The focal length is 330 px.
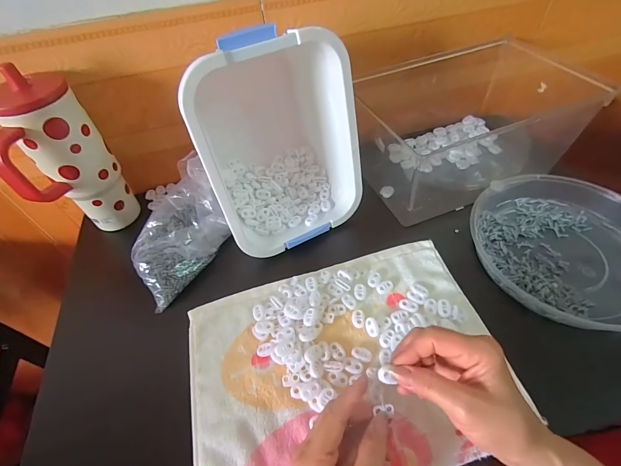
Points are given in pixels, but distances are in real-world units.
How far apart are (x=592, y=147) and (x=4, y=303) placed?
1.619 m

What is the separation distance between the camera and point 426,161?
1.834 feet

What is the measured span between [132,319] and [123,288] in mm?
50

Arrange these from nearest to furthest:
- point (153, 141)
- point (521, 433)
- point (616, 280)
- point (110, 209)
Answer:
point (521, 433), point (616, 280), point (110, 209), point (153, 141)

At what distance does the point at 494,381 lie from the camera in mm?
247

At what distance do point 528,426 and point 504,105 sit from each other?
599 millimetres

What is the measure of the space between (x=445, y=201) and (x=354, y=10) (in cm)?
30.4

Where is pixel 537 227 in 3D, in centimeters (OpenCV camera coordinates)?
(32.0, -0.7, 46.0)

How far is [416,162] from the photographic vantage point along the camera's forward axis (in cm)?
55.9

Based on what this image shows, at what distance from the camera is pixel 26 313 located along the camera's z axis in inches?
30.08

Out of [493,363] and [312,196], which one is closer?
[493,363]

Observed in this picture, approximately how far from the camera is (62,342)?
391 mm

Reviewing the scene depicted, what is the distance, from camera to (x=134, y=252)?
435 millimetres

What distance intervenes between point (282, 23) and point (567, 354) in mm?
782

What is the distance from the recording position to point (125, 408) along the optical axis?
409mm

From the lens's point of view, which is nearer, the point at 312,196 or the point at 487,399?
the point at 487,399

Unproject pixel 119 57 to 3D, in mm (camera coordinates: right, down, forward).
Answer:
(-245, -225, 420)

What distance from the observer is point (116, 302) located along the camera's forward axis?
460 millimetres

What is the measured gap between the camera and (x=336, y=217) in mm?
481

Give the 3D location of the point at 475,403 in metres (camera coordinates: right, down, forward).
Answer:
(0.121, 0.125, 0.239)

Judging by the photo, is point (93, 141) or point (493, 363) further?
point (93, 141)

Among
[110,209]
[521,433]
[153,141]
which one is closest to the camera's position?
[521,433]

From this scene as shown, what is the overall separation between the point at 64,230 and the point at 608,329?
2.674 ft
